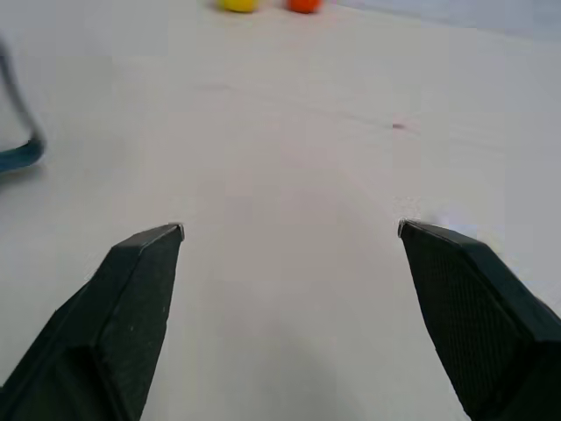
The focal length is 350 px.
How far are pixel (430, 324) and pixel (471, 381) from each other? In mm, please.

It's about 17mm.

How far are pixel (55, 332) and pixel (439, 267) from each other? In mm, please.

It's about 78mm.

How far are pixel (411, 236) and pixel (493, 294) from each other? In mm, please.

It's about 35mm.

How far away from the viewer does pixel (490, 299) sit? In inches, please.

Approximately 2.5in.

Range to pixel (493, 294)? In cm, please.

It's about 6.2cm away.

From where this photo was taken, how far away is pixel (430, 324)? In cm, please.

Roughly 8.4cm.

